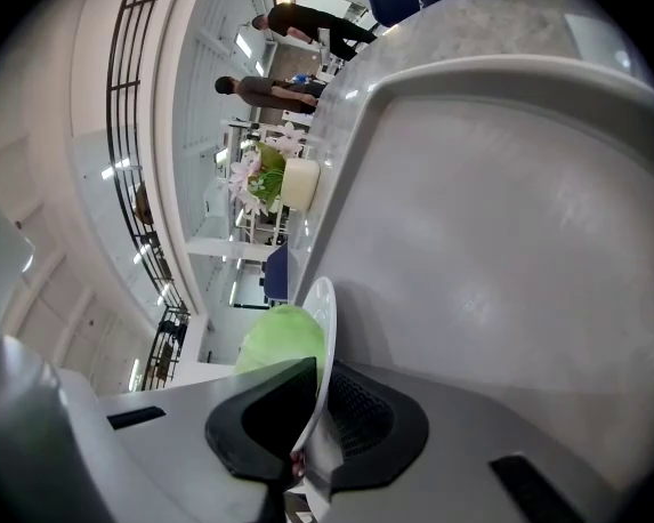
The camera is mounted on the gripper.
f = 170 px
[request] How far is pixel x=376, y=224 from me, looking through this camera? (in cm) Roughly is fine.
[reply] 12
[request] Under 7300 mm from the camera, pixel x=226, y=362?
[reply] Yes
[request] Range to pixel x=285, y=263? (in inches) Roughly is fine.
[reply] 32
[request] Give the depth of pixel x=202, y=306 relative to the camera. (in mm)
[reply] 3669
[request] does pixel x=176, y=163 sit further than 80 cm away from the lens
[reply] Yes
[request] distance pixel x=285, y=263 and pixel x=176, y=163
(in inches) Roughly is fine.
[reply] 104
